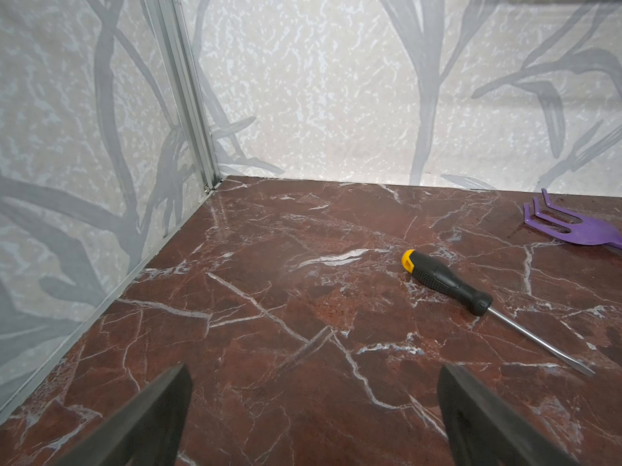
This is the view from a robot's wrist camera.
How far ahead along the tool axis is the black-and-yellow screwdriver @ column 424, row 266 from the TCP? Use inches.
6.3
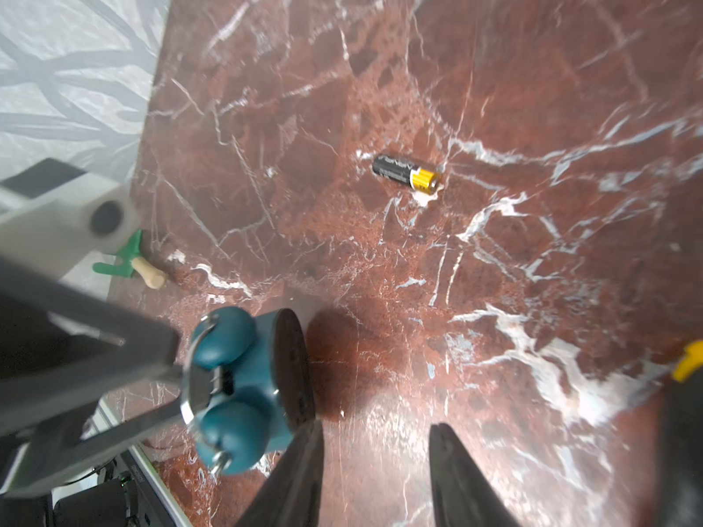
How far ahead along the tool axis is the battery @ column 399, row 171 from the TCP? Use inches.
5.5
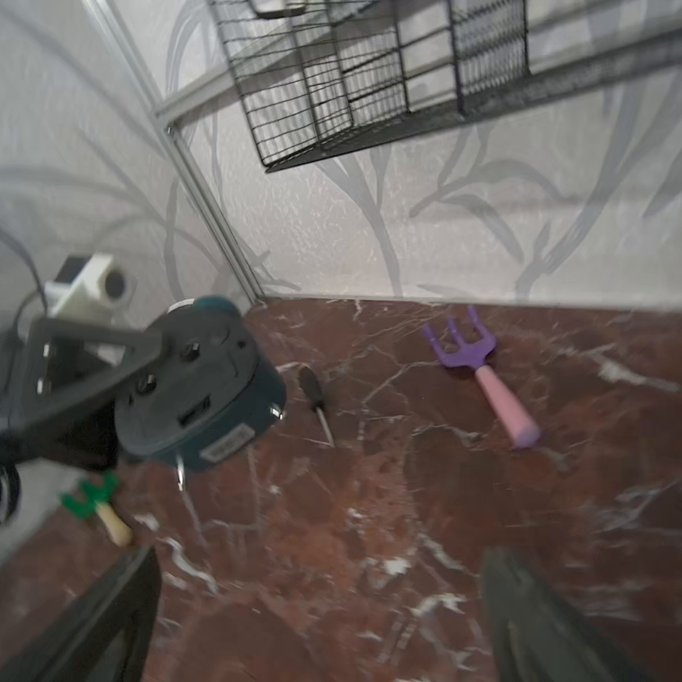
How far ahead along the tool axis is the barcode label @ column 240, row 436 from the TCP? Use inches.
4.4
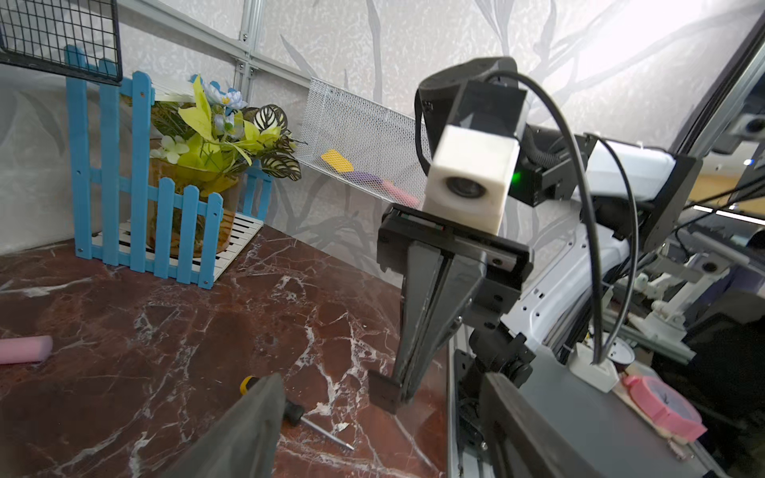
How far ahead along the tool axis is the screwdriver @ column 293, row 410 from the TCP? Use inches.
5.7
